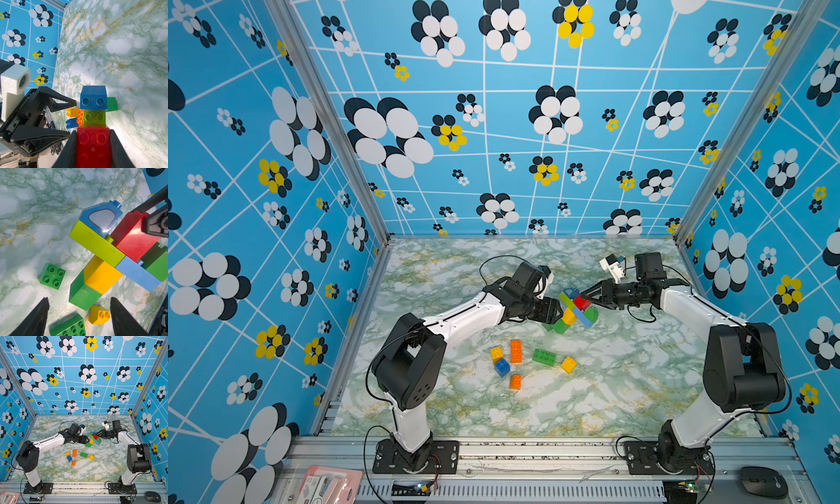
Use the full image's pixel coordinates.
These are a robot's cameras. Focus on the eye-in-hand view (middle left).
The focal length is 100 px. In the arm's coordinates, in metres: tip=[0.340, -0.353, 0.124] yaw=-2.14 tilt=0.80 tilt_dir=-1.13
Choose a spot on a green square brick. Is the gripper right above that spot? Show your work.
Green square brick: at (51, 276)
Going straight down, the gripper lands at: (57, 289)
Gap right in the image: about -0.010 m
Gap up in the image: about 0.019 m
Image right, in the arm's axes = (cos(yaw), sin(yaw)) = (cos(-2.14), sin(-2.14)) = (-0.539, -0.842)
Image up, in the arm's axes = (-sin(yaw), cos(yaw)) = (0.842, -0.539)
Move = gap right * image right + gap up * image up = -0.010 * (-0.539, -0.842) + 0.019 * (0.842, -0.539) = (0.021, -0.002) m
Target = tip + move = (0.340, -0.353) + (0.021, -0.002) = (0.361, -0.355) m
Distance to move = sqrt(0.021^2 + (-0.002)^2) = 0.021 m
Lined up (within 0.02 m)? 0.021 >= 0.02, so no
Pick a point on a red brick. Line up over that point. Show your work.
Red brick: at (133, 239)
Going straight down, the gripper lands at: (57, 289)
Gap right in the image: about 0.052 m
Gap up in the image: about 0.059 m
Image right, in the arm's axes = (cos(yaw), sin(yaw)) = (cos(-2.14), sin(-2.14)) = (-0.539, -0.842)
Image up, in the arm's axes = (-sin(yaw), cos(yaw)) = (0.842, -0.539)
Move = gap right * image right + gap up * image up = 0.052 * (-0.539, -0.842) + 0.059 * (0.842, -0.539) = (0.022, -0.076) m
Target = tip + move = (0.340, -0.353) + (0.022, -0.076) = (0.362, -0.429) m
Distance to move = sqrt(0.022^2 + (-0.076)^2) = 0.079 m
Already lined up (within 0.02 m)? 0.079 >= 0.02, so no
